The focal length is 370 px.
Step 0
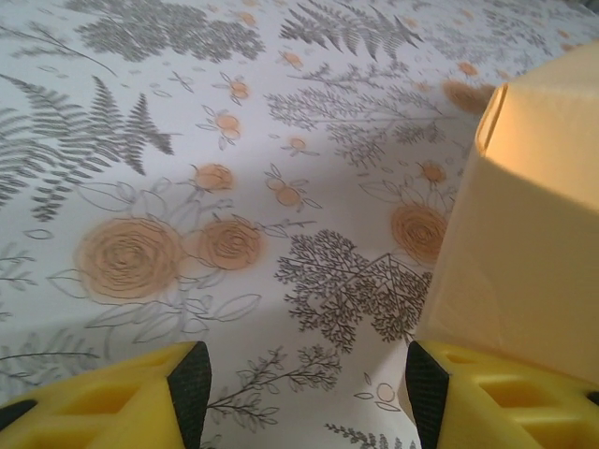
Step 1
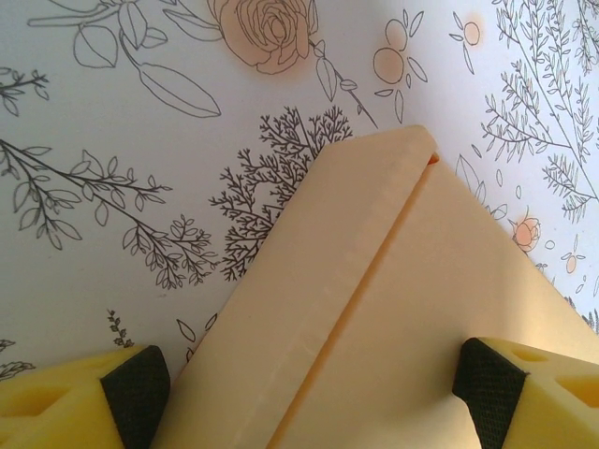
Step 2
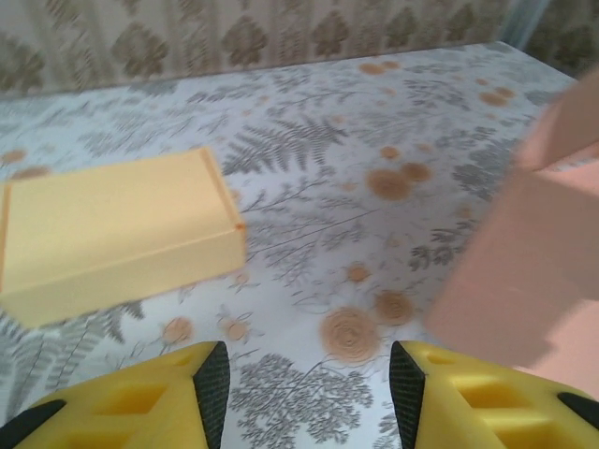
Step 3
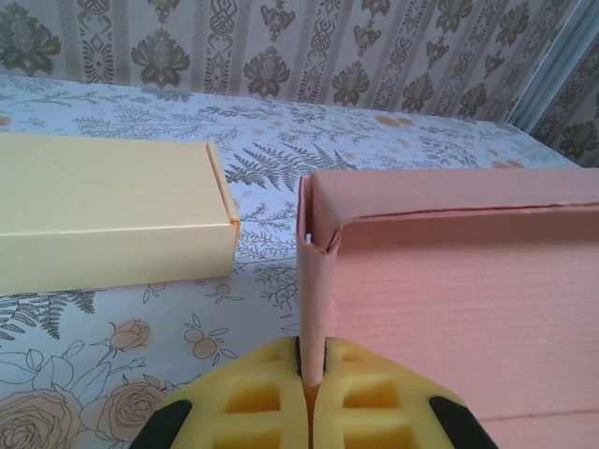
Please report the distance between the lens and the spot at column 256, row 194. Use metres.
The depth is 0.317 metres.
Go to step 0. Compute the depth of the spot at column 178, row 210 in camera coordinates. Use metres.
Roughly 0.168 metres from the viewpoint.
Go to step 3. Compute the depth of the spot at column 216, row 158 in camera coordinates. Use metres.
Roughly 0.266 metres.
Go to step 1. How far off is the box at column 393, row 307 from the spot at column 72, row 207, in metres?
I'd say 0.074 metres.
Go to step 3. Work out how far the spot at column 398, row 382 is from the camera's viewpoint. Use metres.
0.068 metres or so.
